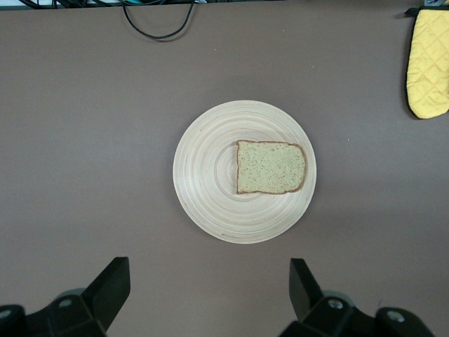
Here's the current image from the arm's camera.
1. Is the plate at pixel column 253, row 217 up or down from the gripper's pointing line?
You'd move down.
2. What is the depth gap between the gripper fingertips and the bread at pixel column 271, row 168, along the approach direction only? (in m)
About 0.414 m, forward only.
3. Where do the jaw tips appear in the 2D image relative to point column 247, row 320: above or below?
The jaw tips appear above point column 247, row 320 in the 2D image.
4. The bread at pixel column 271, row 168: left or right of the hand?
It's right for the bread at pixel column 271, row 168.
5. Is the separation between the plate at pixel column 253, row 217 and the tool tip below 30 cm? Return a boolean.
false
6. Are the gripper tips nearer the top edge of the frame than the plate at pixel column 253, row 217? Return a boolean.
False.
